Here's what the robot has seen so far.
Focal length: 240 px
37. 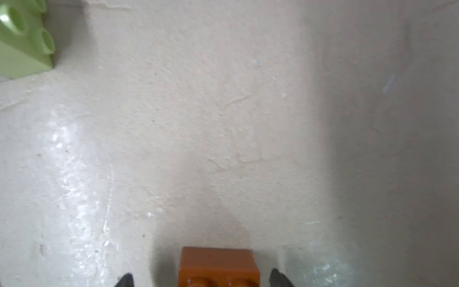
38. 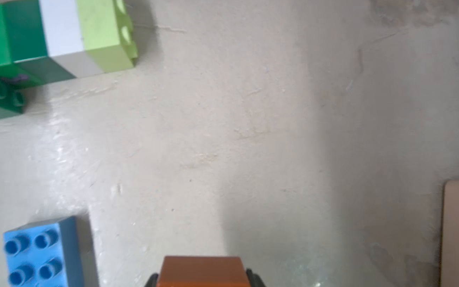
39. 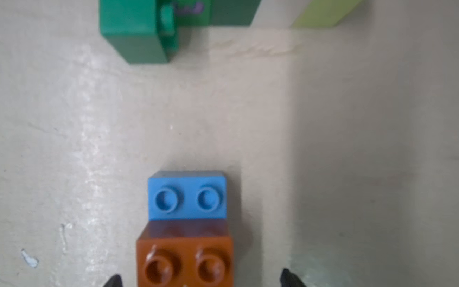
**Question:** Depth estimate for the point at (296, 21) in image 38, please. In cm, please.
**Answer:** Approximately 18.1 cm

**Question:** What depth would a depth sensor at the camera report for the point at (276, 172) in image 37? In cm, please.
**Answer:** Approximately 11.3 cm

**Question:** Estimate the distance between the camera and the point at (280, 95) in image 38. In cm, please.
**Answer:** Approximately 17.4 cm

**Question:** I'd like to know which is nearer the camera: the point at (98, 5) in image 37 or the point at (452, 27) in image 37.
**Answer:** The point at (98, 5) in image 37

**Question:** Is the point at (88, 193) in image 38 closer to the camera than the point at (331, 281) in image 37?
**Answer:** No

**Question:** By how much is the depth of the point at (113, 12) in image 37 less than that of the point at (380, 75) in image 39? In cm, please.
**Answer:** 2.0 cm

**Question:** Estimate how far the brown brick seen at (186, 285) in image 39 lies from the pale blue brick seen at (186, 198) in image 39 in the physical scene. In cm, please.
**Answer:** Approximately 2.9 cm

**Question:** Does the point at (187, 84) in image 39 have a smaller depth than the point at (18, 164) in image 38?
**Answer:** Yes

